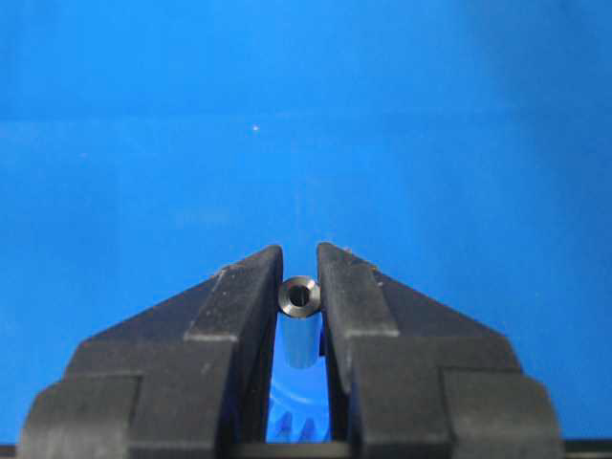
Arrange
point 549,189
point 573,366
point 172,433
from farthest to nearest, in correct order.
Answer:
point 549,189 > point 573,366 > point 172,433

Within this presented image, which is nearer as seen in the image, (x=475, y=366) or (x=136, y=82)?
(x=475, y=366)

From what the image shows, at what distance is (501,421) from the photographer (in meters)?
0.07

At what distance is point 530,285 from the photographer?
304mm

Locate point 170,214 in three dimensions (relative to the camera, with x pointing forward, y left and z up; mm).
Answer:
(312, 66, 12)

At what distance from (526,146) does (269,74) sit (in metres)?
0.15

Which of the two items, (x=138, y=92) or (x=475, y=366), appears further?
(x=138, y=92)

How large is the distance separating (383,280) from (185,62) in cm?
29.4

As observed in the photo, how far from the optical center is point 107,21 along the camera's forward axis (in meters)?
0.38

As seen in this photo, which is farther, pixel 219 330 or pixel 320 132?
pixel 320 132

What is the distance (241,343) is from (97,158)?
26.7cm

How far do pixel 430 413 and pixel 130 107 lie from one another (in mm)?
311

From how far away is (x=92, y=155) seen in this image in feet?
1.08

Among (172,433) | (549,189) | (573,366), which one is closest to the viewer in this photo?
(172,433)

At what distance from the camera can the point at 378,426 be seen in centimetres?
7.2

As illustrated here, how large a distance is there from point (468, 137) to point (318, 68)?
0.10 m

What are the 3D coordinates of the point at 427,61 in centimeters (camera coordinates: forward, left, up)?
(38.0, -7.7, 10.8)

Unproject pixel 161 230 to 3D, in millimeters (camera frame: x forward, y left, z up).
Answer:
(307, 70, 4)

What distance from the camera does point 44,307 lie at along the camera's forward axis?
282 millimetres

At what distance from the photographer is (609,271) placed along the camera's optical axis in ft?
1.02

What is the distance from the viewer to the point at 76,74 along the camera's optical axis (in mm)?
358

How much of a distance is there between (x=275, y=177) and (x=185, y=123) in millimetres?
61

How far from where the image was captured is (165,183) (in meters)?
0.32
